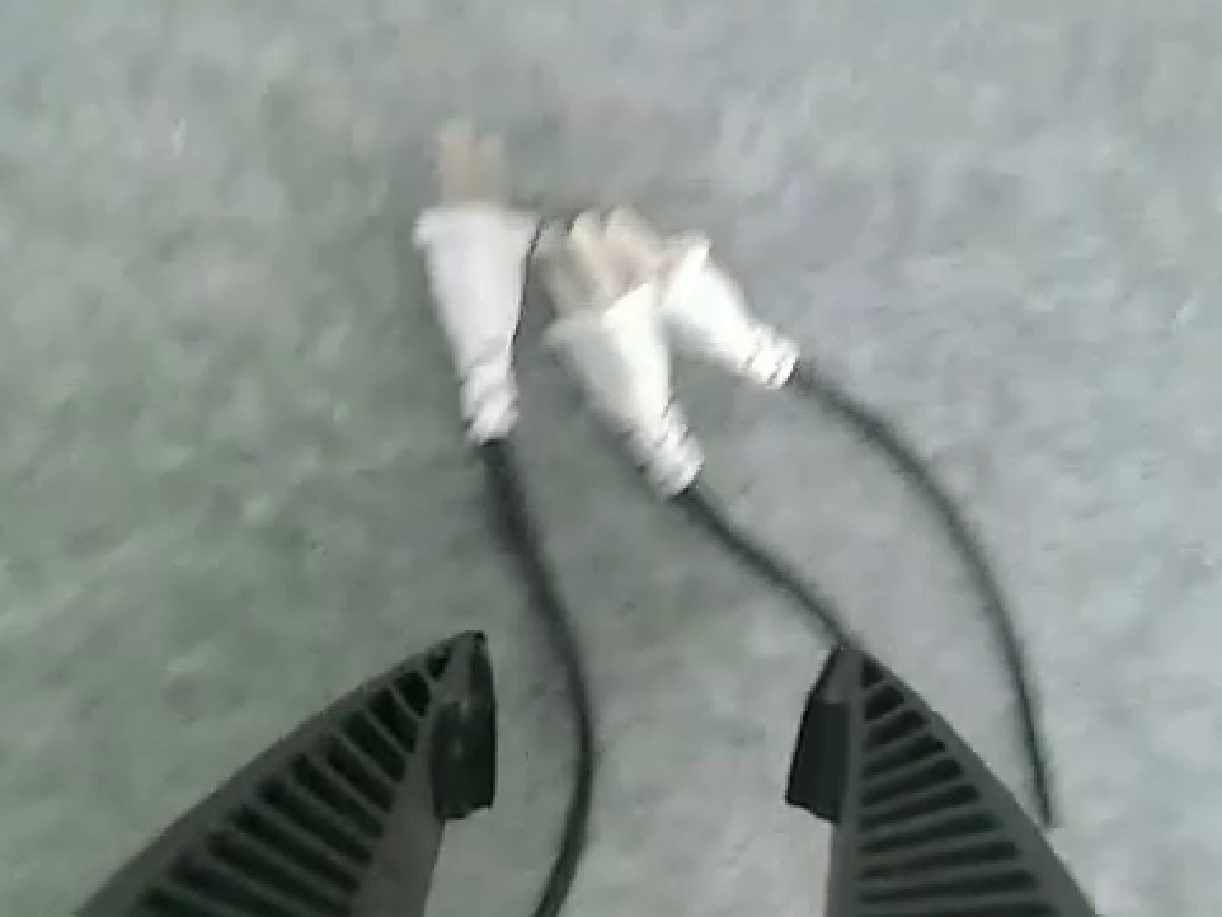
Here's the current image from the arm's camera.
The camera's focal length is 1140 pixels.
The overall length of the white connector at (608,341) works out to 5.1 cm.
